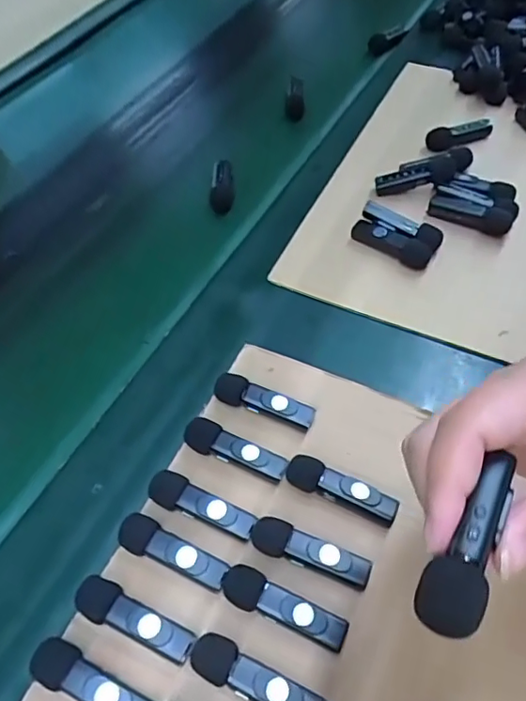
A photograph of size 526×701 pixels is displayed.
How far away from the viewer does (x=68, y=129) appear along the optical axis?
107.7 centimetres

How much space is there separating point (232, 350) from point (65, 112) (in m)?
0.894

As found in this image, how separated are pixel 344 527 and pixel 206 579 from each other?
81 millimetres

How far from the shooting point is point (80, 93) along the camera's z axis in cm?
103.0

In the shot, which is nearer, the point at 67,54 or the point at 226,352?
the point at 226,352

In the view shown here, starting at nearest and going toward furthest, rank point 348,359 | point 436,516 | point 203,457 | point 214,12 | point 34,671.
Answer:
point 436,516 → point 34,671 → point 203,457 → point 348,359 → point 214,12

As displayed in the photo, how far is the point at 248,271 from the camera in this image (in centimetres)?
43.2

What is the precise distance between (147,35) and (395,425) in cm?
92.8

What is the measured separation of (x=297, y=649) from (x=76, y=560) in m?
0.128

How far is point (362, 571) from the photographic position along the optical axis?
11.04 inches

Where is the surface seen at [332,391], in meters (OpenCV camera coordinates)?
(0.046, 0.027, 0.354)

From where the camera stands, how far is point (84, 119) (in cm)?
106.6

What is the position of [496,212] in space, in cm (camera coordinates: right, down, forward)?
(18.3, -10.8, 42.4)

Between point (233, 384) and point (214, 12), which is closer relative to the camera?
point (233, 384)

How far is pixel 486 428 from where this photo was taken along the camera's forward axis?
182 mm

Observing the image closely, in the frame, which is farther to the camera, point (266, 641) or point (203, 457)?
point (203, 457)

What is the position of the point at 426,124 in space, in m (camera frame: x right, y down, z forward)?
(0.186, -0.257, 0.615)

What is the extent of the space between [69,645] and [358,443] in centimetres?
19.0

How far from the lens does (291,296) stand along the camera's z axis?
16.02 inches

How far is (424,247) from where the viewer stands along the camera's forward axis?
0.407m

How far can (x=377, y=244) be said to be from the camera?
0.422 metres

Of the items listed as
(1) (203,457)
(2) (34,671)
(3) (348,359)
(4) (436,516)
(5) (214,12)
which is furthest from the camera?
(5) (214,12)

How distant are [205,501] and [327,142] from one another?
373 mm
